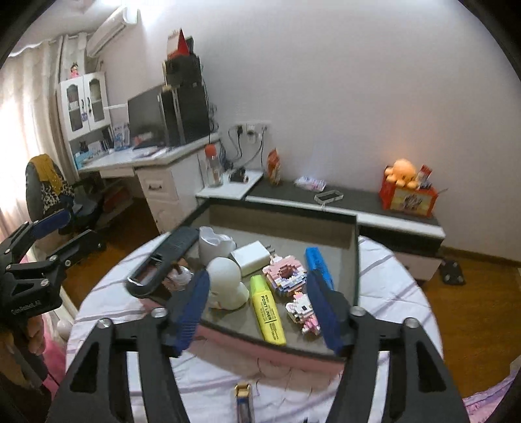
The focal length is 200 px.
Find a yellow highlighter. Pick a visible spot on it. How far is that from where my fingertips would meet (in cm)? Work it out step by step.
Where the fingertips would meet: pixel (258, 278), depth ≈ 12.9 cm
Yellow highlighter: pixel (268, 314), depth ≈ 22.3 cm
Ahead = object depth − fingertip depth = 22.3 − 12.9 = 9.4 cm
Right of the fingertips ≈ 1.3 cm
Down from the fingertips ≈ 7.3 cm
Total distance = √(ahead² + right² + down²) = √(9.4² + 1.3² + 7.3²) = 12.0 cm
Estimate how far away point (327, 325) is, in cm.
7.7
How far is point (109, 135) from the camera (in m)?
1.66
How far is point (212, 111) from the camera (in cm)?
122.2
